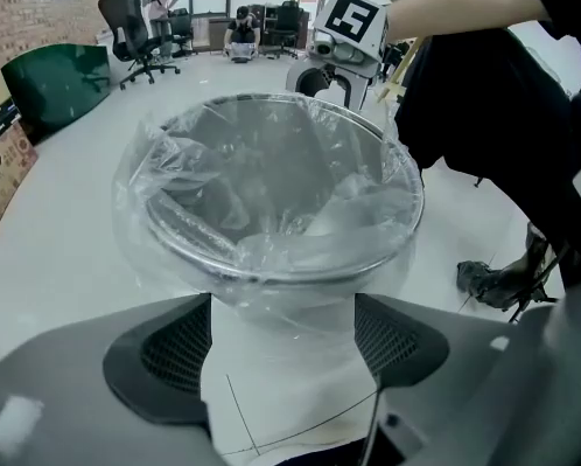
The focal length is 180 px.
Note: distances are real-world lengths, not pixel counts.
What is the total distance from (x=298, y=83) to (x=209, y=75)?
1896mm

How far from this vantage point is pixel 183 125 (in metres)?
0.149

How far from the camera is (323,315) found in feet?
1.122

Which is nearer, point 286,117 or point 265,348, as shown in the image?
point 286,117

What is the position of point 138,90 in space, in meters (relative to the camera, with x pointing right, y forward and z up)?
(-1.409, 0.976, 1.279)

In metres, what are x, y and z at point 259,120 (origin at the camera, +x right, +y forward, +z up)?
(-0.040, 0.201, 0.147)

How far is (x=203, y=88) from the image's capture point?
3.243ft

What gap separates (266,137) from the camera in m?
0.213

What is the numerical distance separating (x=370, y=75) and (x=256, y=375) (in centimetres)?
49.9

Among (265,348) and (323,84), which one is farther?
(265,348)

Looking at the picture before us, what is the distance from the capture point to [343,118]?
0.642ft

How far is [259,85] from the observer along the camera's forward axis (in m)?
1.109

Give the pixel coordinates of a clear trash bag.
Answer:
(256,172)

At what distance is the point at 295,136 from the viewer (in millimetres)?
216

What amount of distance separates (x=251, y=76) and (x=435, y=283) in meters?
2.024

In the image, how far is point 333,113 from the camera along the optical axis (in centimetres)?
19.7

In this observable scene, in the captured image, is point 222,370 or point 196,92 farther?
point 196,92

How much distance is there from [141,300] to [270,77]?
1936 millimetres
